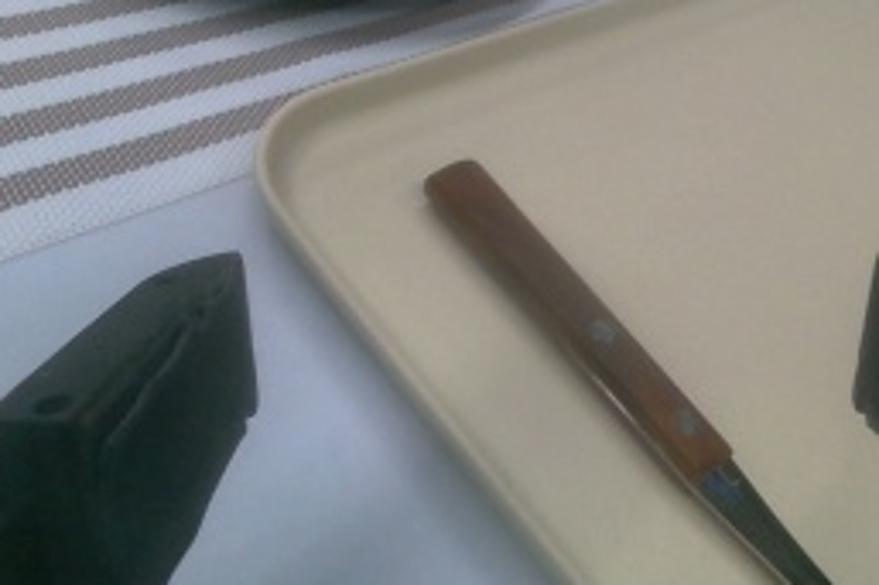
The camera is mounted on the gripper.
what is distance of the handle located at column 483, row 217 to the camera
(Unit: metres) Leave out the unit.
0.190
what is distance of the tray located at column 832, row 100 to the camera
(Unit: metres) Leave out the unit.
0.278
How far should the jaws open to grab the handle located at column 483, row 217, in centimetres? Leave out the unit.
1.4
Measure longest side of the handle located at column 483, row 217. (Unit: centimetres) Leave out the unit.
9.8
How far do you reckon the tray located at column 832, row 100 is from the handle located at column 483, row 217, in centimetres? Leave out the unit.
16.5
